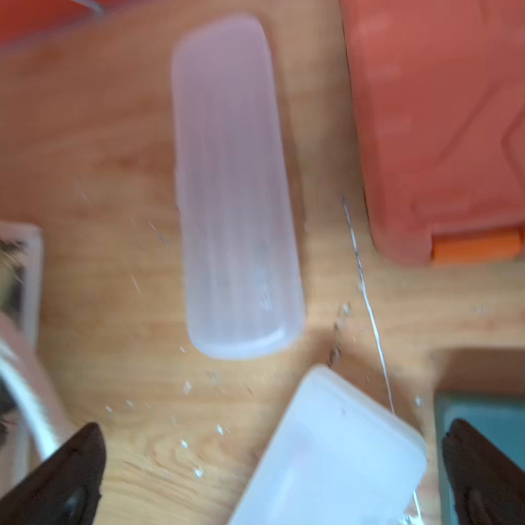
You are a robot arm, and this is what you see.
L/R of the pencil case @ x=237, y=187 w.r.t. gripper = Left
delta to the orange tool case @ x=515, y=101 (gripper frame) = 9.9 cm right / 7.3 cm up / 9.4 cm forward
